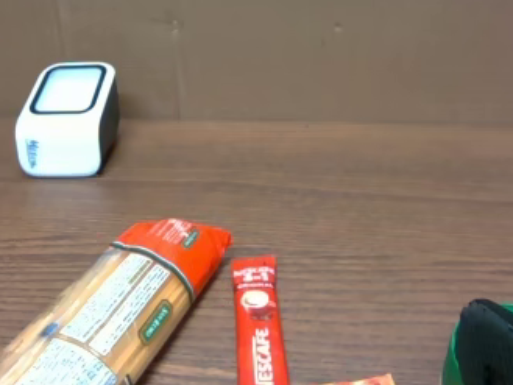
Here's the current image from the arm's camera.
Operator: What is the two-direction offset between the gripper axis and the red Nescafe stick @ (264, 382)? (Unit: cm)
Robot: right by 2.6 centimetres; down by 17.1 centimetres
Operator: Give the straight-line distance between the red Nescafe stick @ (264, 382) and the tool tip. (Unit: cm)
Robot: 21.5 centimetres
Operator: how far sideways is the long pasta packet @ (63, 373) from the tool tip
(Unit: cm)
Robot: left by 8.1 centimetres
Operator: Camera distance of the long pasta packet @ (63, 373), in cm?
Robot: 26.2 centimetres
